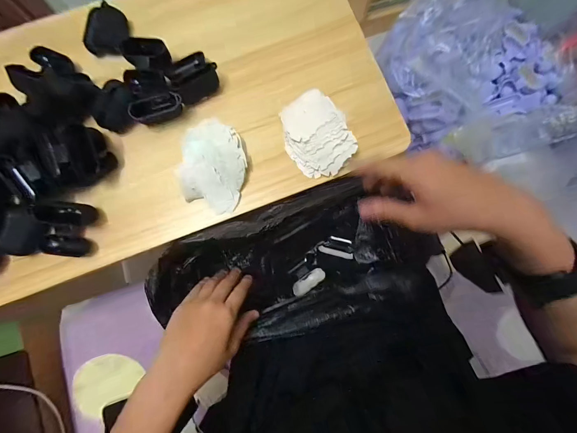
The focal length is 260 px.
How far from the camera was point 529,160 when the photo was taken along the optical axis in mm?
646

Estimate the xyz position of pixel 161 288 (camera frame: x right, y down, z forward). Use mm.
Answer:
(-159, 89, 327)

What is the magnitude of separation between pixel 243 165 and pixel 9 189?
285 mm

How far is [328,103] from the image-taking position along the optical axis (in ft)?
1.198

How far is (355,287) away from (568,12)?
1.609 metres

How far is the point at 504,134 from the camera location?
606 millimetres

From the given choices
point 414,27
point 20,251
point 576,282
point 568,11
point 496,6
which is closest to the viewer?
point 576,282

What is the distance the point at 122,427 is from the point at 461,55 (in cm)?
79.7

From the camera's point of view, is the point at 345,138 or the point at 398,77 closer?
the point at 345,138

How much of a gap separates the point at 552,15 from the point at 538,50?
952 mm

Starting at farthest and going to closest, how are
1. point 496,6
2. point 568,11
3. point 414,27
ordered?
point 568,11 > point 414,27 > point 496,6

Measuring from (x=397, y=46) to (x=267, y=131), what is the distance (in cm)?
41.6

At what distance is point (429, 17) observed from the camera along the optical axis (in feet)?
1.910

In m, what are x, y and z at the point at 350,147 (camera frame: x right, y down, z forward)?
(0.086, -0.095, 0.363)

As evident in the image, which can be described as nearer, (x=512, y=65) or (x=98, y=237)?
(x=98, y=237)

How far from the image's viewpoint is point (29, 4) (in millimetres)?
979

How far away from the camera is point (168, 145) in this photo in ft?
1.252

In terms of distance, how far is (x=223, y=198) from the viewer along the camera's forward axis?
367 millimetres

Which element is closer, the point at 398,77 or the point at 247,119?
the point at 247,119

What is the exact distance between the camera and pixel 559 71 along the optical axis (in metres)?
0.633

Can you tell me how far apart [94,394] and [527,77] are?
111.0 centimetres

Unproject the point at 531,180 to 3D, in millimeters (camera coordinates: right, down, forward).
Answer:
(628, -93, 680)

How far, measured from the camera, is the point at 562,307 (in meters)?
0.261
